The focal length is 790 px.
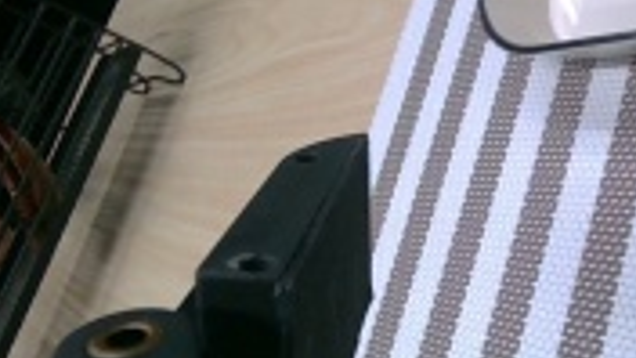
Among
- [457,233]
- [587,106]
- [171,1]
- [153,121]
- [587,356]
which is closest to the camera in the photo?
[587,356]

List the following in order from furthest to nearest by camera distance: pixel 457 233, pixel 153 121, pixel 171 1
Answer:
1. pixel 171 1
2. pixel 153 121
3. pixel 457 233

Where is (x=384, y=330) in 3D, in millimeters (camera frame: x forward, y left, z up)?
(210, -18, -40)

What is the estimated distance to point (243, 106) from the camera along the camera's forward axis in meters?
0.36

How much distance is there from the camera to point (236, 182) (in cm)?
33.6

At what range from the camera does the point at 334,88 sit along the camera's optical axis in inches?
11.41

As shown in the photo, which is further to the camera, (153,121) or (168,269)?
(153,121)

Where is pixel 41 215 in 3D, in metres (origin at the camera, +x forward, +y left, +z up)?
(0.429, 0.133, -0.017)

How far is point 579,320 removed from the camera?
0.500 ft

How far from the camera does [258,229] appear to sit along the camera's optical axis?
3.27 inches

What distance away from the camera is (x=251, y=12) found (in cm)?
40.2

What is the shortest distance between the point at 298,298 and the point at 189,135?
34.3 centimetres

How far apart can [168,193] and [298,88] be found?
0.382ft

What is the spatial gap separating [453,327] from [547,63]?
0.226ft

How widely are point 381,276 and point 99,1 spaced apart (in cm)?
114.8

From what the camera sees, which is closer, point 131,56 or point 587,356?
point 587,356

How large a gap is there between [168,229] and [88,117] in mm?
115

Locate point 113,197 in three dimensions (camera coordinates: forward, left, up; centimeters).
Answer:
(48.6, 11.3, -1.0)

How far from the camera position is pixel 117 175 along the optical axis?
0.49 metres

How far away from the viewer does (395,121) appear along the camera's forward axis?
244mm

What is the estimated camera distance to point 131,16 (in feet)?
2.11

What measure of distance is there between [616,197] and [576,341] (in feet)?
0.10

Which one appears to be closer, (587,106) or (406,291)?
(587,106)
